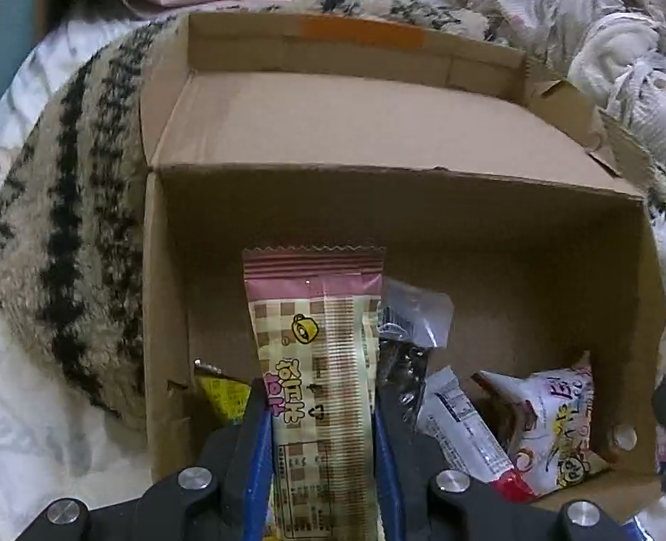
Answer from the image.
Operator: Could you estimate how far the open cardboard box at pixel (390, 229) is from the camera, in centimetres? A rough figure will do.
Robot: 25 cm or so.
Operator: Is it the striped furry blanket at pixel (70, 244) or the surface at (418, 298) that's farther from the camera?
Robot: My answer is the surface at (418, 298).
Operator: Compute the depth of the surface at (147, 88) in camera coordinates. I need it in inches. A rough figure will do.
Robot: It's 6 in away.
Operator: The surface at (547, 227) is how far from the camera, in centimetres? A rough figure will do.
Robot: 26 cm from the camera.
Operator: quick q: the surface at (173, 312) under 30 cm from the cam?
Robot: yes
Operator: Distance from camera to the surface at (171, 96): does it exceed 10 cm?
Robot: yes
